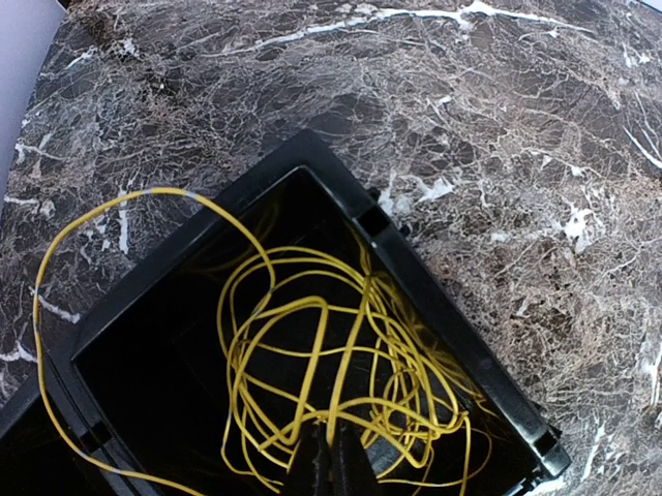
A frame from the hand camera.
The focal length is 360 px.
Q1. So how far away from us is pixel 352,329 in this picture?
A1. ~16.4 centimetres

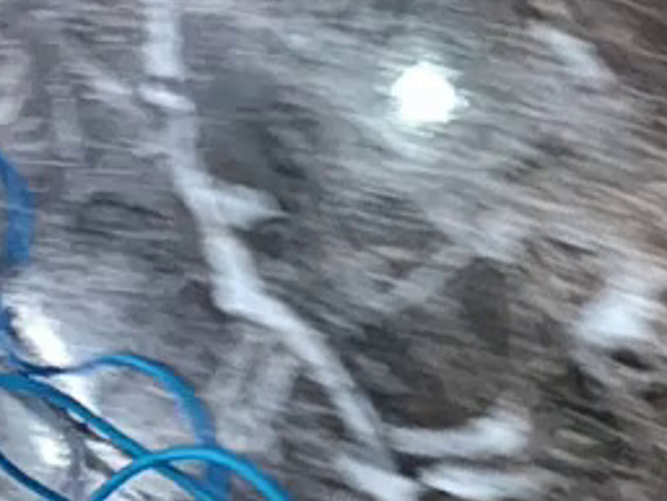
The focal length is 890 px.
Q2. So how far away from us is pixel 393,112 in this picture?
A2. ~16.2 centimetres

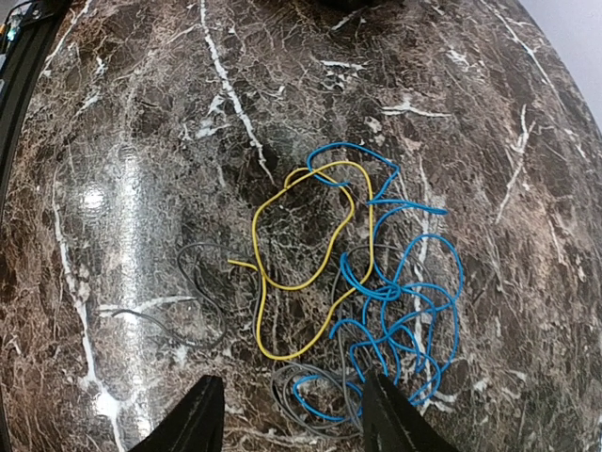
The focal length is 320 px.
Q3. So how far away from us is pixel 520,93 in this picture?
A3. ~28.6 centimetres

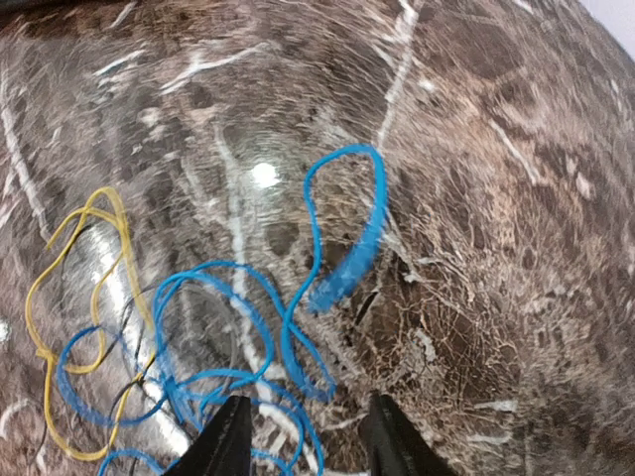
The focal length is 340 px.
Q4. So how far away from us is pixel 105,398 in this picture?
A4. ~14.0 centimetres

